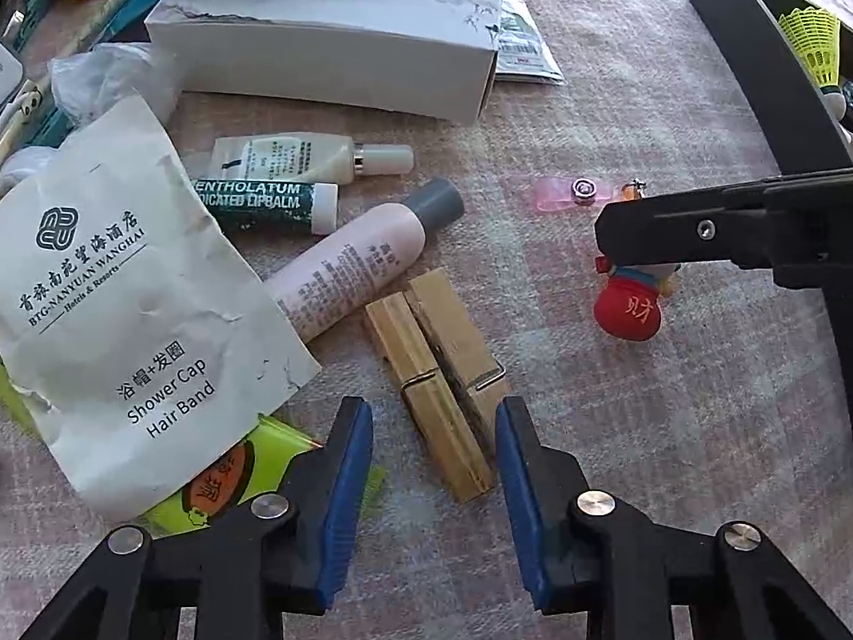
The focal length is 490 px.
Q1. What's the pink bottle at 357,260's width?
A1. I'd estimate 2.0 cm.

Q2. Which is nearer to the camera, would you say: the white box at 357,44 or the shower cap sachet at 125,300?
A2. The shower cap sachet, by the look of it.

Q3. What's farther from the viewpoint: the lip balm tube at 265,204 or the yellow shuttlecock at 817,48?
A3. Farther: the yellow shuttlecock

